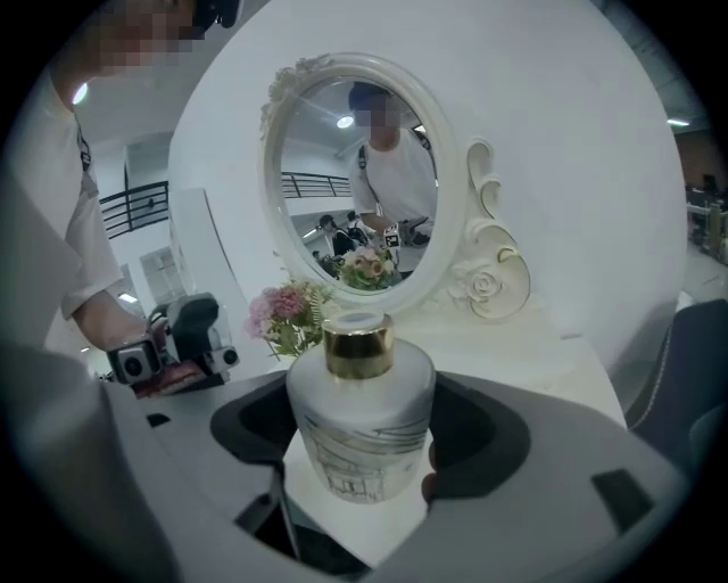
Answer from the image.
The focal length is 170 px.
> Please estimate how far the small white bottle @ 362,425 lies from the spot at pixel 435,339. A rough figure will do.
About 0.31 metres
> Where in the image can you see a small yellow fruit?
Small yellow fruit not found
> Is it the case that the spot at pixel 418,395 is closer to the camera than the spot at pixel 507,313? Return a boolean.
True
